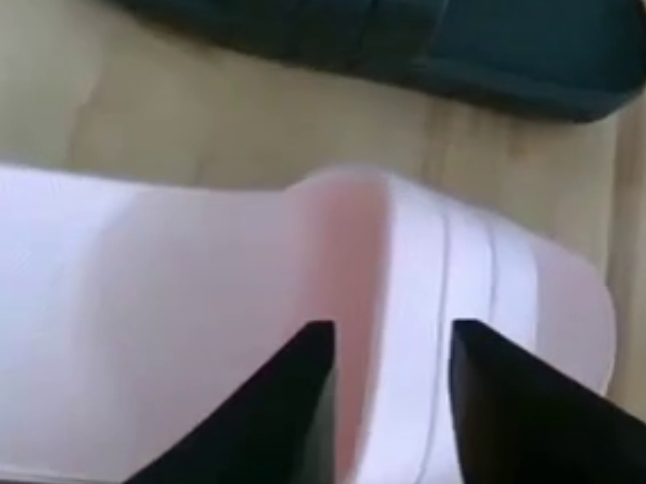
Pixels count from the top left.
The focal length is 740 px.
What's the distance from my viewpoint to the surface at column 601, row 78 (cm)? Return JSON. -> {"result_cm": 29.6}
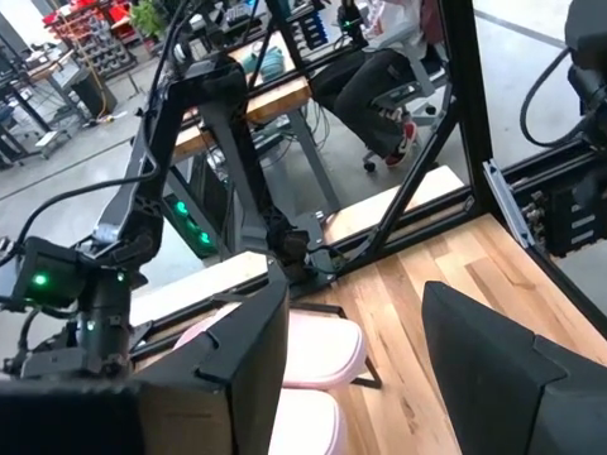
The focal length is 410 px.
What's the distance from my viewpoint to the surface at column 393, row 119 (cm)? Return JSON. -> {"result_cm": 224.1}
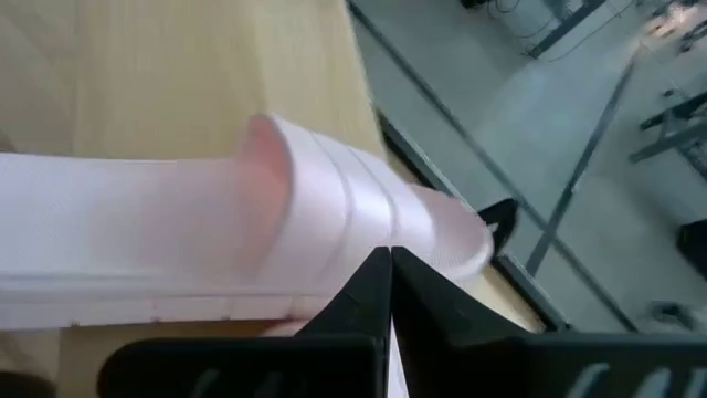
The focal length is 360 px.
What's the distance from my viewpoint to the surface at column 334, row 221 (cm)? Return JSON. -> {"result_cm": 13.9}
